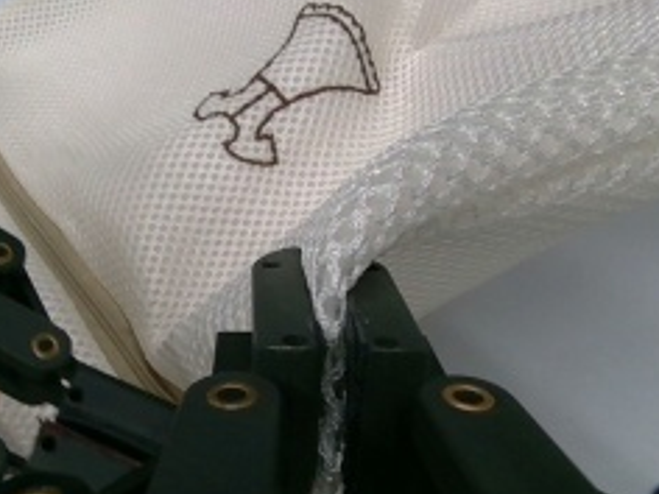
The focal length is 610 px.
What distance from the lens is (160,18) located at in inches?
11.77

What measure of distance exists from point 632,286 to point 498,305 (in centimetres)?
4.0

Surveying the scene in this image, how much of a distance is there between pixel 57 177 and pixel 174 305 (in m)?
0.095

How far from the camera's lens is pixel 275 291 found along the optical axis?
0.094 meters

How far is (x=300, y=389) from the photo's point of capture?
0.261 feet

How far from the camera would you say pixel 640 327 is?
0.625ft

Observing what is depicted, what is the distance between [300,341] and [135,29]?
0.267 metres

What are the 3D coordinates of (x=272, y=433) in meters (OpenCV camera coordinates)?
(-0.006, 0.020, 0.064)

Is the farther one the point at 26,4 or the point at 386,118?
the point at 26,4

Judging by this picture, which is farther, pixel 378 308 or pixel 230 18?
pixel 230 18

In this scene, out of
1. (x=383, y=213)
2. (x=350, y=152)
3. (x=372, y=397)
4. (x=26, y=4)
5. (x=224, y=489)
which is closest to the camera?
(x=224, y=489)

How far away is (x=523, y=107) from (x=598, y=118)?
0.013m

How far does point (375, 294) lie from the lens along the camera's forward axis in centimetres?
9.4

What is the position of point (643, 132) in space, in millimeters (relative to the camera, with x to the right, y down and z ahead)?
(58, -21, 122)

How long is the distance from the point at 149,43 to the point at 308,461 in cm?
26.0

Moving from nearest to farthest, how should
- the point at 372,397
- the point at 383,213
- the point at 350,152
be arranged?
the point at 372,397, the point at 383,213, the point at 350,152

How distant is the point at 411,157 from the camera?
0.113 meters

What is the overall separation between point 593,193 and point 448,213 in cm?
3.2

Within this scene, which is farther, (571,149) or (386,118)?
(386,118)

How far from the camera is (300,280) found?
10.0cm

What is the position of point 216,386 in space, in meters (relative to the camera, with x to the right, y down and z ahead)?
(-0.014, 0.017, 0.072)

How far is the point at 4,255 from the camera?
5.52 inches

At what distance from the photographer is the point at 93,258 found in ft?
0.759
